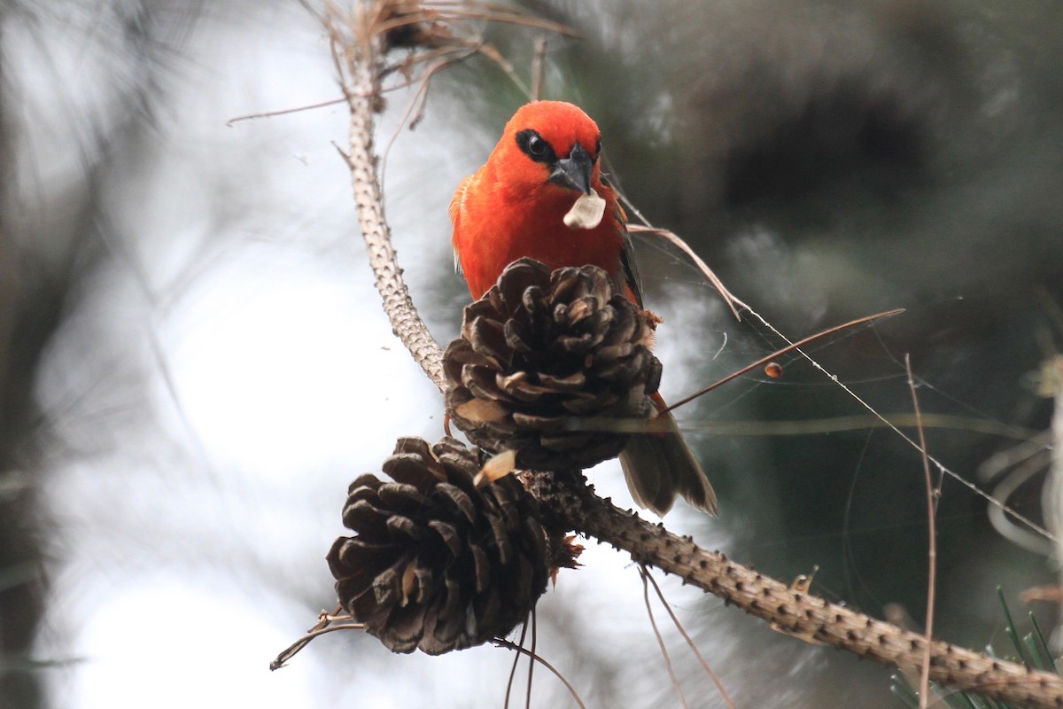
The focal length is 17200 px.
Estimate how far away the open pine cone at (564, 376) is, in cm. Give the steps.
Edges: (441, 364), (660, 364)
True size ≈ 4.8 cm
Size in pixels = 660 − 441 = 219 px
Depth = focal length × true size ÷ size in pixels = 17200 × 4.8 ÷ 219 = 377.0 cm
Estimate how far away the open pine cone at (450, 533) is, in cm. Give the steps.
Edges: (326, 558), (549, 556)
True size ≈ 4.9 cm
Size in pixels = √((549 − 326)² + (558 − 556)²) = 223 px
Depth = focal length × true size ÷ size in pixels = 17200 × 4.9 ÷ 223 = 377.9 cm
